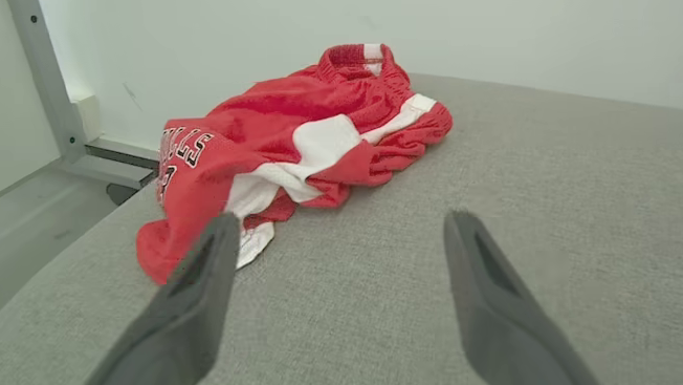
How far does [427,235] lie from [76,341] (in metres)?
0.20

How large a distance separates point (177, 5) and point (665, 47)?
697mm

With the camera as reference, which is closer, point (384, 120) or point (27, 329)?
point (27, 329)

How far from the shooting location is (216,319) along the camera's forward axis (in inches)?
3.47

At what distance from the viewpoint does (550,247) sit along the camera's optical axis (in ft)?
0.93

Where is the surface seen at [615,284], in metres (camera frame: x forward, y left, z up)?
(0.259, -0.142, -0.048)

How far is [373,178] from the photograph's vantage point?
12.94 inches

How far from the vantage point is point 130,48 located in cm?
88.9

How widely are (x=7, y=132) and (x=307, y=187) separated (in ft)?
2.56

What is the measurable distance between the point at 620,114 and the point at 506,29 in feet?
0.88

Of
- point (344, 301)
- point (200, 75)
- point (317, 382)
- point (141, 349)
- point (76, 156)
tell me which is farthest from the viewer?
point (76, 156)

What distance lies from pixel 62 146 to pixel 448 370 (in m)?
0.93

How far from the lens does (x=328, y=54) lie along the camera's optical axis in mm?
489

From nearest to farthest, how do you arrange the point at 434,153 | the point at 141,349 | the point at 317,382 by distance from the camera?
the point at 141,349, the point at 317,382, the point at 434,153

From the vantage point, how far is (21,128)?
869 millimetres

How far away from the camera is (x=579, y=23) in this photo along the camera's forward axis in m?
0.63

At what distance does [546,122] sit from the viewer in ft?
1.38

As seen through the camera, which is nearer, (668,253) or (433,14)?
(668,253)

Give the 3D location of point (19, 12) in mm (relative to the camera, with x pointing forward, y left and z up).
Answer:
(820, 530, 297)

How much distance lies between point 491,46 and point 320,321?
1.758ft

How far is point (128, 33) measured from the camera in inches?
34.44

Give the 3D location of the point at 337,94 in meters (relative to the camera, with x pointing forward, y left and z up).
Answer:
(0.399, 0.003, 0.076)

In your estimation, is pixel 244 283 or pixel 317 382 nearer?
pixel 317 382
